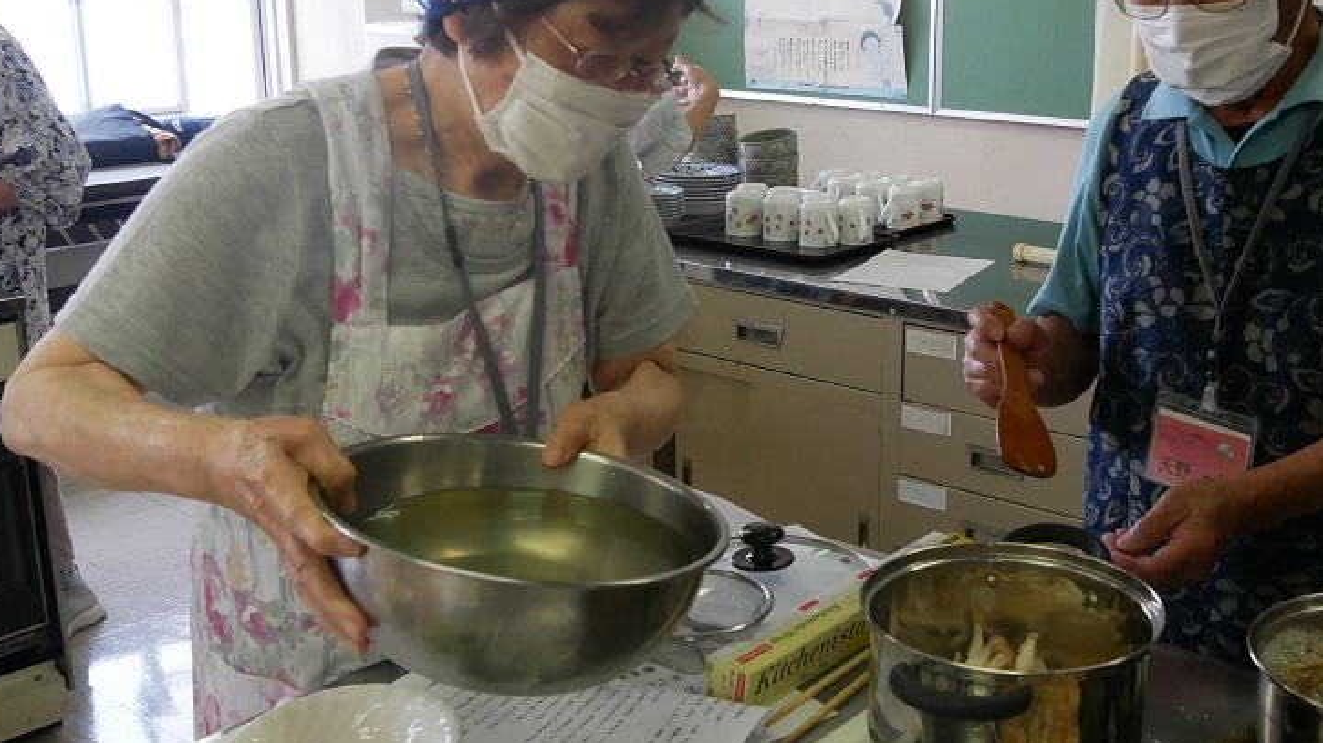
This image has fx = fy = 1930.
Measured in 3D, the distance from the black lanyard at 468,287 to the metal pot on stove at 1015,703 is 0.60 m.
Of the black lanyard at 468,287 and the metal pot on stove at 1015,703, the one farther from the camera is the black lanyard.
Looking at the point at 1292,727 and the point at 424,260, the one further back is the point at 424,260.
In the real scene, the point at 982,586 and the point at 1292,727 are separated by 0.23 m, point to point.
The point at 274,218 is at a depth of 1.43 m.
Seen from the camera, the point at 982,586 lies at a depth of 1.33 m.
